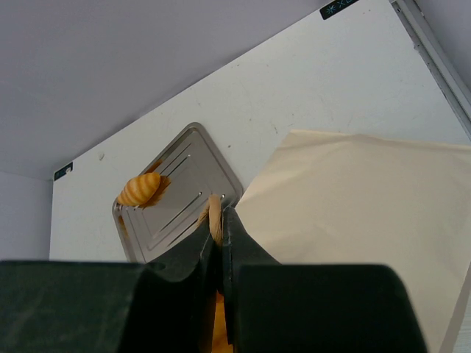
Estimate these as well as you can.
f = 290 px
**Question:** Panning which way, left or right, would bring the croissant through the centre of the view before it exits?
**Answer:** left

**Question:** Does the croissant appear somewhere other than right of the photo's centre?
**Answer:** yes

